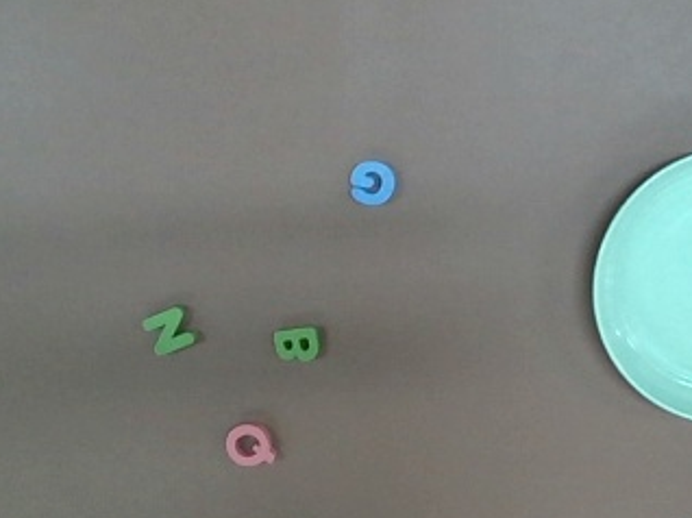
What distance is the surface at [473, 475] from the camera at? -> 62.9 cm
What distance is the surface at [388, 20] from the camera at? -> 58.1 cm
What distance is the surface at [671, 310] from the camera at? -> 57.8 cm
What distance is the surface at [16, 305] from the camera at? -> 66.5 cm
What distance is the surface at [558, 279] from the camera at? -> 59.2 cm
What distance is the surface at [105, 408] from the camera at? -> 66.8 cm
